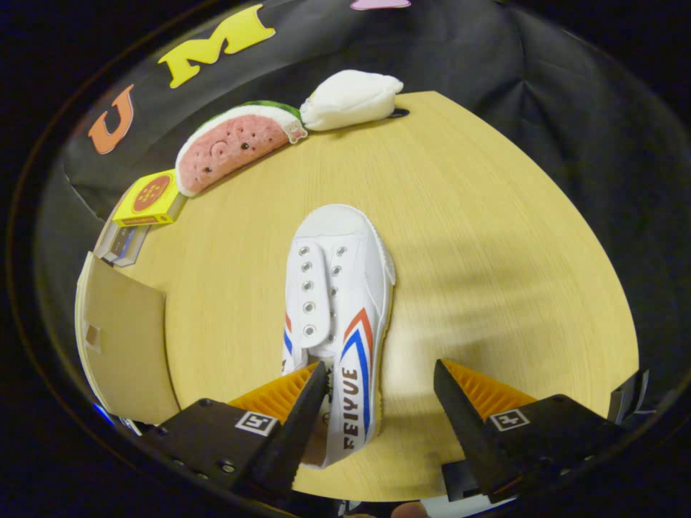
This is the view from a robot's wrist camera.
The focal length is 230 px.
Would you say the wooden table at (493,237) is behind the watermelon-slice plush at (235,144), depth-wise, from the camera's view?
No.
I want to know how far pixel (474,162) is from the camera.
22.9 cm.
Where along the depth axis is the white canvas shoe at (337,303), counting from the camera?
15.3 cm.
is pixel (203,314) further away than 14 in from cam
No.
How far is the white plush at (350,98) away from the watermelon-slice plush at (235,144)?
22.3 cm.
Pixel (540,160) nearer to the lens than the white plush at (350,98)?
No.
